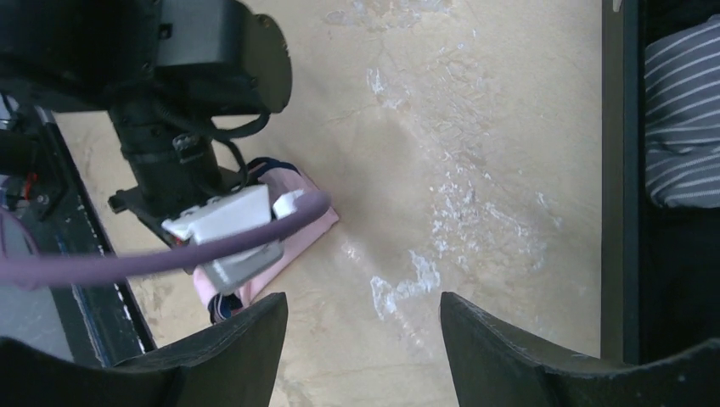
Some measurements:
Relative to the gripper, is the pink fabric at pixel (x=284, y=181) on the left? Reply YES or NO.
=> YES
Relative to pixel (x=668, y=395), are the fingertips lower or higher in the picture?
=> higher
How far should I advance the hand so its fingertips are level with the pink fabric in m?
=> about 0.154 m
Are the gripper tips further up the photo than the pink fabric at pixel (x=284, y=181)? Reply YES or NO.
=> NO
